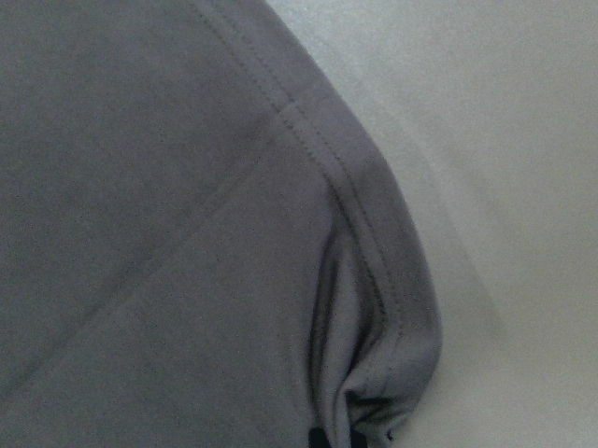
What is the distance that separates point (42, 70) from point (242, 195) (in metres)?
0.090

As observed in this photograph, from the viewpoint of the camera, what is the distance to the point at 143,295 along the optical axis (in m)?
0.162

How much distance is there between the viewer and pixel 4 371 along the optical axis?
0.525 ft

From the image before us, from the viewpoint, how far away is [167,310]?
161 mm

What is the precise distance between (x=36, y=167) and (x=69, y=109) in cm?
2.5

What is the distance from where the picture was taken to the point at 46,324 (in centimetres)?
16.1

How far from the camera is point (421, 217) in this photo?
15.2 cm

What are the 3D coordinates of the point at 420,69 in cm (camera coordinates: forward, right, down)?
(15.4, 4.3, -5.5)

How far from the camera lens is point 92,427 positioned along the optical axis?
160 millimetres

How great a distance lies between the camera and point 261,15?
15.9 cm

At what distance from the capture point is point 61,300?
162 mm

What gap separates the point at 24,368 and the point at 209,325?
70mm

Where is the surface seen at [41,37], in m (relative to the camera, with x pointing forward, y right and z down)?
(0.162, -0.098, -0.070)

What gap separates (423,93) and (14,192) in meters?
0.157

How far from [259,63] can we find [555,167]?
0.368 ft

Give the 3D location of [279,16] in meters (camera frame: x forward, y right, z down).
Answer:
(0.157, -0.007, -0.075)

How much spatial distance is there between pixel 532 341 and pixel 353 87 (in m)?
0.108

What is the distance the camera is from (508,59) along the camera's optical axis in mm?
153
